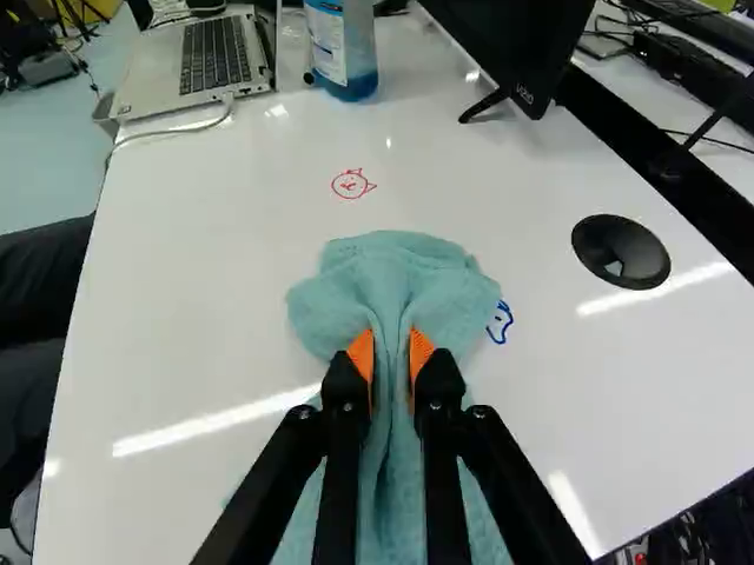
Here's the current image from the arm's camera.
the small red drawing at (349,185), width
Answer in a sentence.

I'd say 3.8 cm.

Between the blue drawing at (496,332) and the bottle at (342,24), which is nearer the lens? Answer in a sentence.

That would be the blue drawing.

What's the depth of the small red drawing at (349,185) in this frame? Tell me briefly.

31.7 cm or so.

